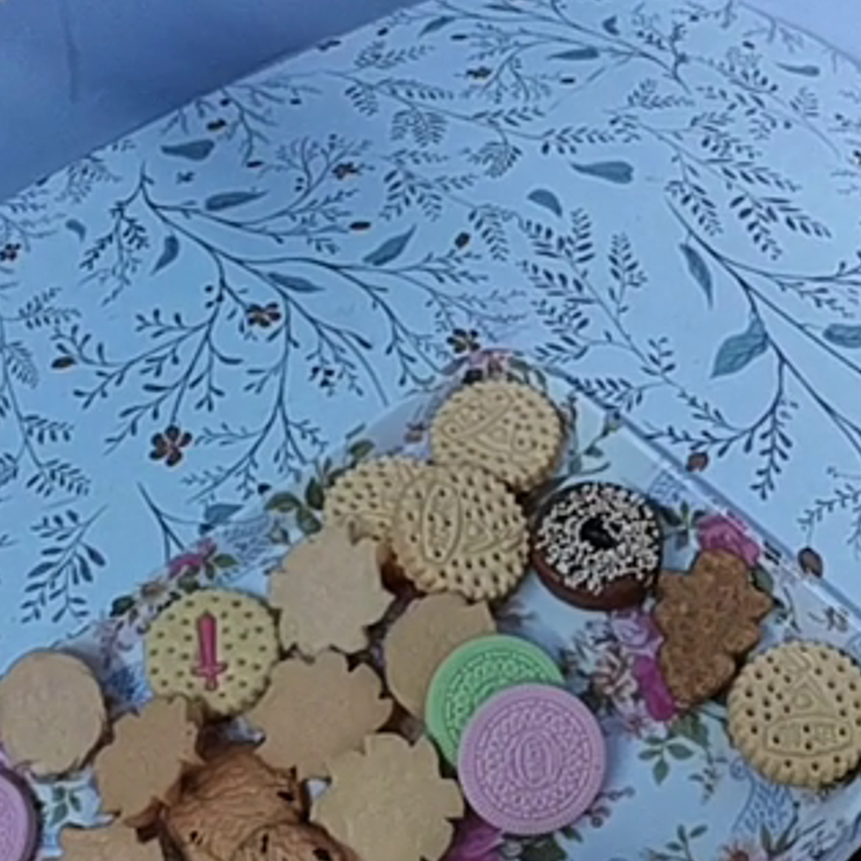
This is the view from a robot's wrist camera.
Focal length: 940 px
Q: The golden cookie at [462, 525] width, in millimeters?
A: 45 mm.
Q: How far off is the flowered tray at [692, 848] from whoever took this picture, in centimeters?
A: 25.1 cm.
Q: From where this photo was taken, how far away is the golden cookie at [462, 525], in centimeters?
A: 30.1 cm.
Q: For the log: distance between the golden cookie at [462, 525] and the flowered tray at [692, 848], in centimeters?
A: 12.5 cm.
